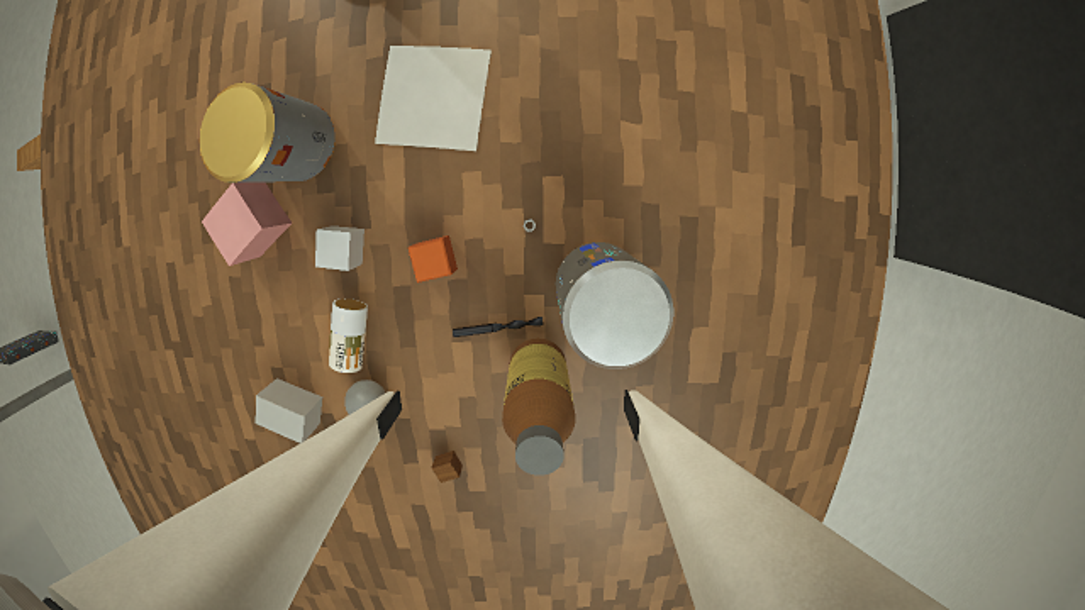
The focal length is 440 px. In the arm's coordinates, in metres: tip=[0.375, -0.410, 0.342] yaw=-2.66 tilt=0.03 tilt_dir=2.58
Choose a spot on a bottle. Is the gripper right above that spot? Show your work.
Bottle: pixel (538, 405)
Spot straight below the gripper: (527, 259)
Error right in the image ≈ 0.007 m
Error up in the image ≈ -0.079 m
Image right, in the arm's axes = (cos(yaw), sin(yaw)) = (cos(-2.66), sin(-2.66)) = (-0.886, -0.463)
Image up, in the arm's axes = (-sin(yaw), cos(yaw)) = (0.463, -0.886)
Move = error right × image right + error up × image up = 0.007 × (-0.886, -0.463) + (-0.079) × (0.463, -0.886) = (-0.043, 0.067) m
New position = tip + move = (0.375, -0.410) + (-0.043, 0.067) = (0.332, -0.343) m
Distance to move = √((-0.043)² + 0.067²) = 0.080 m
Lined up (within 0.02 m)? 0.080 ≥ 0.02, so no
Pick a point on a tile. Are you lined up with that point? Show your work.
Tile: pixel (433, 97)
Spot straight below the gripper: (527, 259)
Error right in the image ≈ -0.078 m
Error up in the image ≈ 0.145 m
Image right, in the arm's axes = (cos(yaw), sin(yaw)) = (cos(-2.66), sin(-2.66)) = (-0.886, -0.463)
Image up, in the arm's axes = (-sin(yaw), cos(yaw)) = (0.463, -0.886)
Move = error right × image right + error up × image up = -0.078 × (-0.886, -0.463) + 0.145 × (0.463, -0.886) = (0.136, -0.092) m
New position = tip + move = (0.375, -0.410) + (0.136, -0.092) = (0.511, -0.502) m
Distance to move = √(0.136² + (-0.092)²) = 0.164 m
Lined up (within 0.02 m)? 0.164 ≥ 0.02, so no
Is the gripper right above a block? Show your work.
Block: pixel (433, 258)
Spot straight below the gripper: (527, 259)
Error right in the image ≈ -0.075 m
Error up in the image ≈ 0.008 m
Image right, in the arm's axes = (cos(yaw), sin(yaw)) = (cos(-2.66), sin(-2.66)) = (-0.886, -0.463)
Image up, in the arm's axes = (-sin(yaw), cos(yaw)) = (0.463, -0.886)
Move = error right × image right + error up × image up = -0.075 × (-0.886, -0.463) + 0.008 × (0.463, -0.886) = (0.070, 0.028) m
New position = tip + move = (0.375, -0.410) + (0.070, 0.028) = (0.445, -0.382) m
Distance to move = √(0.070² + 0.028²) = 0.075 m
Lined up (within 0.02 m)? 0.075 ≥ 0.02, so no
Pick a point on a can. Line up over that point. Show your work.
Can: pixel (612, 305)
Spot straight below the gripper: (527, 259)
Error right in the image ≈ 0.056 m
Error up in the image ≈ -0.014 m
Image right, in the arm's axes = (cos(yaw), sin(yaw)) = (cos(-2.66), sin(-2.66)) = (-0.886, -0.463)
Image up, in the arm's axes = (-sin(yaw), cos(yaw)) = (0.463, -0.886)
Move = error right × image right + error up × image up = 0.056 × (-0.886, -0.463) + (-0.014) × (0.463, -0.886) = (-0.056, -0.014) m
New position = tip + move = (0.375, -0.410) + (-0.056, -0.014) = (0.319, -0.424) m
Distance to move = √((-0.056)² + (-0.014)²) = 0.058 m
Lined up before the move (within 0.02 m)? 0.058 ≥ 0.02, so no
